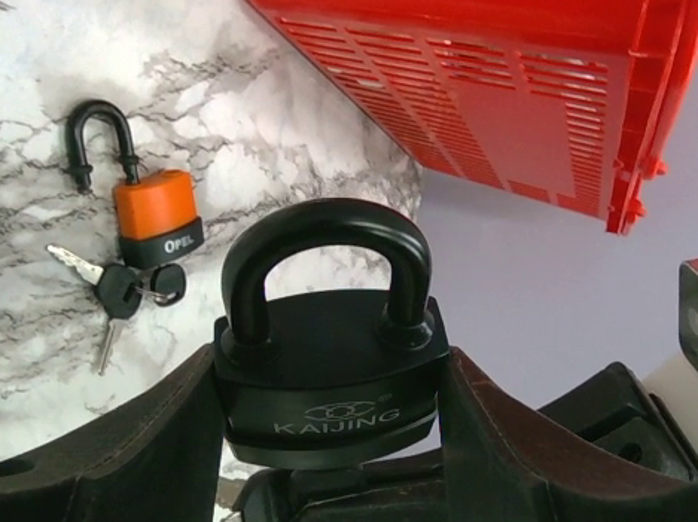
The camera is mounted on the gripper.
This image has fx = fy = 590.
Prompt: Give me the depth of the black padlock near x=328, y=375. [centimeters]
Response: about 12.8 cm

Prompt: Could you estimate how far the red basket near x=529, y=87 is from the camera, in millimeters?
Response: about 314 mm

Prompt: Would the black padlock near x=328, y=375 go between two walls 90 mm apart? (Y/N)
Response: Y

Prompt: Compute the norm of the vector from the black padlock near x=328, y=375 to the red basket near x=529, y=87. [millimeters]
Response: about 246 mm

